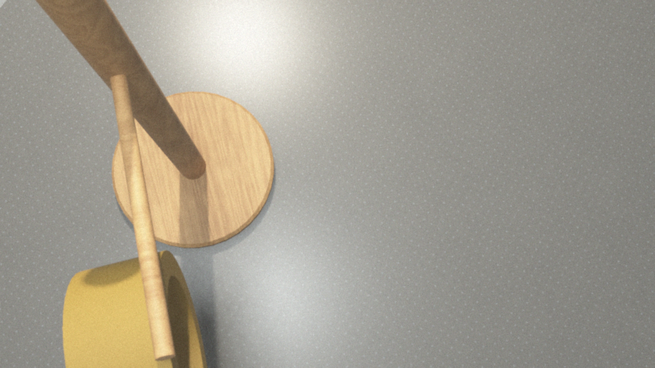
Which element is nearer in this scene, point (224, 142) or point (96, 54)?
point (96, 54)

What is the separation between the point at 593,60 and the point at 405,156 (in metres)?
0.23

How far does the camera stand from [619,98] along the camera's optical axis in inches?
25.91

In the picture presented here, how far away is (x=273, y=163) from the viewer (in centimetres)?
61.5

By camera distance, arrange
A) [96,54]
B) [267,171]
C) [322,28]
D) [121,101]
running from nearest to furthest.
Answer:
[96,54] < [121,101] < [267,171] < [322,28]

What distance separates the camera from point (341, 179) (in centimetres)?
62.7

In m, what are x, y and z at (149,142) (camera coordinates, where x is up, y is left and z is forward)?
(0.041, 0.176, 0.611)

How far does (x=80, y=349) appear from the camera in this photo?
295 mm

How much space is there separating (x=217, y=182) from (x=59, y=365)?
0.22m

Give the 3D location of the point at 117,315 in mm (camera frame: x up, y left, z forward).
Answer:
(-64, 103, 302)

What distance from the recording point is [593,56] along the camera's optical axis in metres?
0.67

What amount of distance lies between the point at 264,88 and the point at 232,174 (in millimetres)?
101

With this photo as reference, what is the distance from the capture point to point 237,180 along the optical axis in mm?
607

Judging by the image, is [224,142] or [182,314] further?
[224,142]

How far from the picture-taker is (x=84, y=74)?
63.8 centimetres

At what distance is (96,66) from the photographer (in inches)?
13.04

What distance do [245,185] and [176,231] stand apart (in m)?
0.08

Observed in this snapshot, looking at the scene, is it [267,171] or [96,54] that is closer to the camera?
[96,54]

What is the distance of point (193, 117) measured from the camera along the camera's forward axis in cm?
61.9

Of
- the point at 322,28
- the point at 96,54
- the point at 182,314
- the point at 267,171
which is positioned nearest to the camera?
the point at 96,54

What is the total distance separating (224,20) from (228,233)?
230 mm

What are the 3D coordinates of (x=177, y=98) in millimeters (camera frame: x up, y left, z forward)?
(86, 151, 622)

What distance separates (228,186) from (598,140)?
1.266 feet
